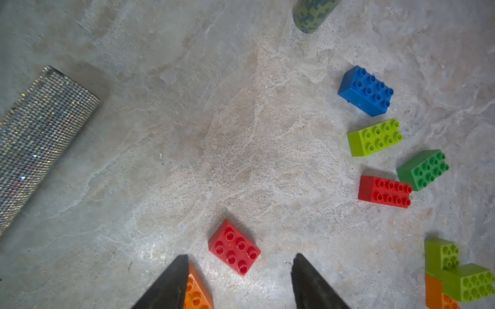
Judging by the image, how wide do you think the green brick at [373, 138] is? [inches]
Roughly 1.2 inches.
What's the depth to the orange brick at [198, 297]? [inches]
Roughly 6.6 inches.
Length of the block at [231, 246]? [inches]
Roughly 1.9 inches.
